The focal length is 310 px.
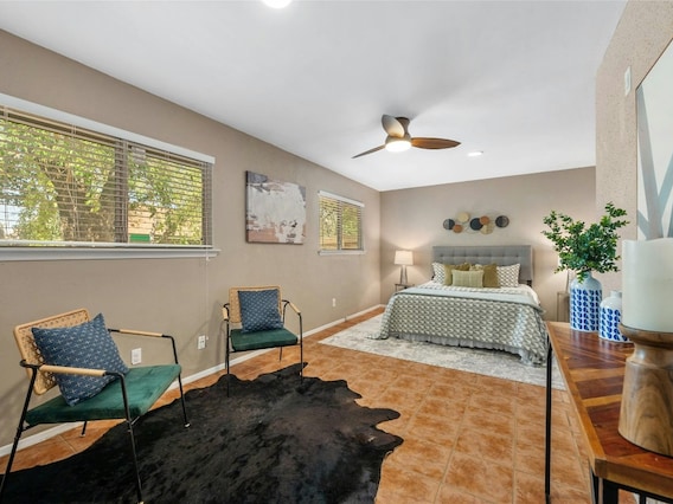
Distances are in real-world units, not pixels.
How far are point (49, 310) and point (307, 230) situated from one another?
9.57 ft

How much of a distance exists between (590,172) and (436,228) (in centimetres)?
241

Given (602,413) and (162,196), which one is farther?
(162,196)

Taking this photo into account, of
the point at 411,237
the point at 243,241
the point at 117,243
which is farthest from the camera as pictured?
the point at 411,237

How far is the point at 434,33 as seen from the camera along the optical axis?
75.9 inches

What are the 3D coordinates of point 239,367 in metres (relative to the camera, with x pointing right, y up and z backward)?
(-1.01, -1.20, -3.21)

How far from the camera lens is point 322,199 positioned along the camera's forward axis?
484 centimetres

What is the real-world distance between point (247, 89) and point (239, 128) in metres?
0.83

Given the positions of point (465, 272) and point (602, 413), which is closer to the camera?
point (602, 413)

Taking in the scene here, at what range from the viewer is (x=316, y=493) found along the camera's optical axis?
5.07 ft

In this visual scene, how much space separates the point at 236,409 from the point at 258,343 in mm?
516

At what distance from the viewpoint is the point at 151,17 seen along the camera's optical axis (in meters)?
1.72

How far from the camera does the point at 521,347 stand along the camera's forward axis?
345 centimetres

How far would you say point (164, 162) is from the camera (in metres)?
2.67

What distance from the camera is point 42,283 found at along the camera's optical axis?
1936 mm

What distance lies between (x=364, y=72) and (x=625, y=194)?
1.76 m

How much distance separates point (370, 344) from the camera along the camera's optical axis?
13.1 feet

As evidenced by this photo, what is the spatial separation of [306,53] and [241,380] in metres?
2.73

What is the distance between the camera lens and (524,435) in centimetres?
208

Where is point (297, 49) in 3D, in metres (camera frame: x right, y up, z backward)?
(-0.26, 1.33, -2.03)

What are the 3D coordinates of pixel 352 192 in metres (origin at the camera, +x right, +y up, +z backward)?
(0.27, 1.07, -5.62)

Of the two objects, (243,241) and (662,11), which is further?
(243,241)

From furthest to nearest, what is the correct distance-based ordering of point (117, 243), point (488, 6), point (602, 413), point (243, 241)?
point (243, 241)
point (117, 243)
point (488, 6)
point (602, 413)
